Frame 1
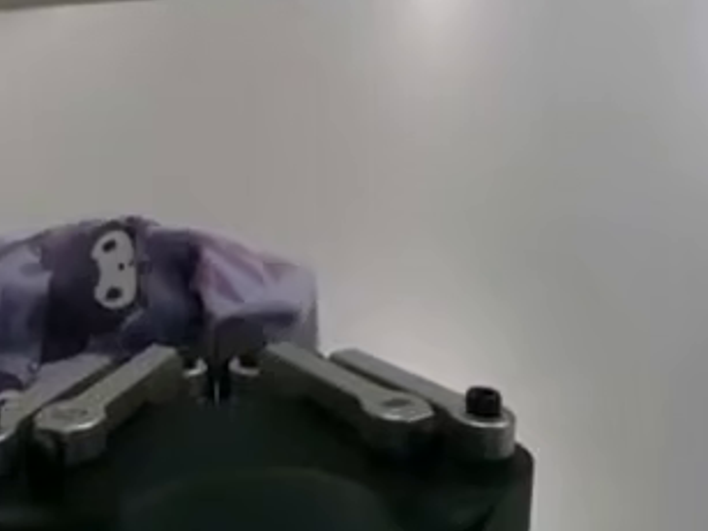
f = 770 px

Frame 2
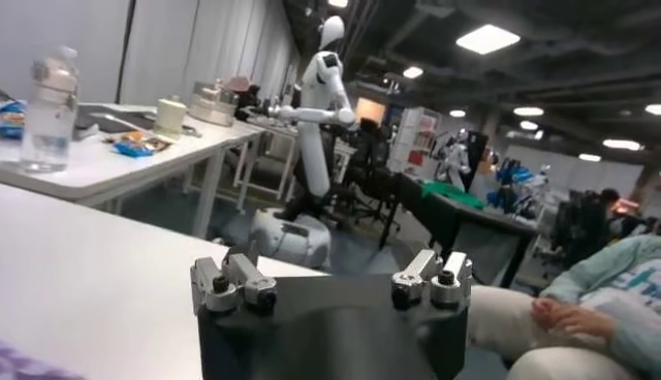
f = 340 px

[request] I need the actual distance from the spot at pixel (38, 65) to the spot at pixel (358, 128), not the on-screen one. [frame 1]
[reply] roughly 253 millimetres
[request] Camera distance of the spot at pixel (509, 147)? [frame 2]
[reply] 7095 millimetres.
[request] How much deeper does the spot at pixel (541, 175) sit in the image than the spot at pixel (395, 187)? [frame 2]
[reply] The gap is 3733 millimetres.
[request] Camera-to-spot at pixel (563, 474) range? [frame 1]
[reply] Close to 241 millimetres.
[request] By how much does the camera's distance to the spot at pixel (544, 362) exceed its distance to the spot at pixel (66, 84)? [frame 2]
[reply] Around 255 millimetres, I think.
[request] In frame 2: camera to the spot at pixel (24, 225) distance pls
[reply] Close to 453 millimetres.
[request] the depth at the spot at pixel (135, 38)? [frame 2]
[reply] Looks like 2830 millimetres.
